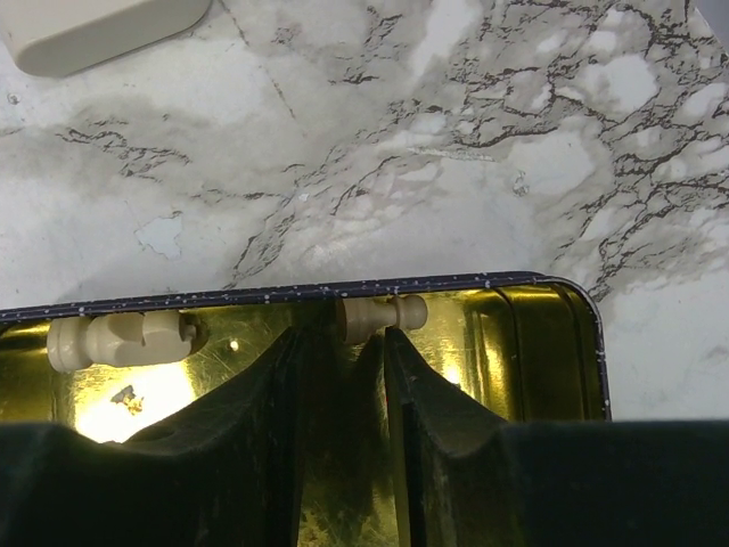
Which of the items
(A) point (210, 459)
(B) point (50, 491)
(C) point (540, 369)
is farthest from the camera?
(C) point (540, 369)

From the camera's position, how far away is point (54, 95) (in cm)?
16.1

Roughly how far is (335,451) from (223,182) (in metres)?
0.10

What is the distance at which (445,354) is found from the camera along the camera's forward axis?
0.17 metres

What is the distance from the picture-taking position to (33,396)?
152mm

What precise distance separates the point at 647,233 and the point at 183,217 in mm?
166

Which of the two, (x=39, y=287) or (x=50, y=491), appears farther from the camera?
(x=39, y=287)

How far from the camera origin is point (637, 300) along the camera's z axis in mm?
181

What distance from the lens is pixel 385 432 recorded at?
0.16m

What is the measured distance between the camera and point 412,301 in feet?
0.51

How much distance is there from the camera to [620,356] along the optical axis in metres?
0.18

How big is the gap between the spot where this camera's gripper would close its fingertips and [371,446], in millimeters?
40

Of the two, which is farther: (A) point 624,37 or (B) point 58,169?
(A) point 624,37

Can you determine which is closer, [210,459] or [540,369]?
[210,459]

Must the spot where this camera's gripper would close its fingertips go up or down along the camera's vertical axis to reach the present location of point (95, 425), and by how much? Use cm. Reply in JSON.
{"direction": "down", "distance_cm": 2.8}

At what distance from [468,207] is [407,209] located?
2.2cm

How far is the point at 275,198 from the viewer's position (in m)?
0.17

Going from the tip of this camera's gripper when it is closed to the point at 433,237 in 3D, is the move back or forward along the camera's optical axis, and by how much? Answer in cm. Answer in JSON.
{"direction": "forward", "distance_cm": 2.4}

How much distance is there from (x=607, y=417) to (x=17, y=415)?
0.557 ft

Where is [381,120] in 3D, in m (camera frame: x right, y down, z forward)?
(0.006, -0.054, 0.174)

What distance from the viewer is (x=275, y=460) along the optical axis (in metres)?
0.09

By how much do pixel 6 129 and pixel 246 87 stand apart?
0.08 metres

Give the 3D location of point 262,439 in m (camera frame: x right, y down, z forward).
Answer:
(-0.017, 0.027, 0.081)

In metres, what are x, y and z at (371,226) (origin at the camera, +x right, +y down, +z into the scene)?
(0.003, -0.016, 0.171)

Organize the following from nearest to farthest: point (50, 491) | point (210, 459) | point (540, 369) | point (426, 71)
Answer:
point (50, 491)
point (210, 459)
point (540, 369)
point (426, 71)

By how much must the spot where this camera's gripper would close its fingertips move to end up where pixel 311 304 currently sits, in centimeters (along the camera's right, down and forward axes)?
(-1.2, -0.9, 1.4)

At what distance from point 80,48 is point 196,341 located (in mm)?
96
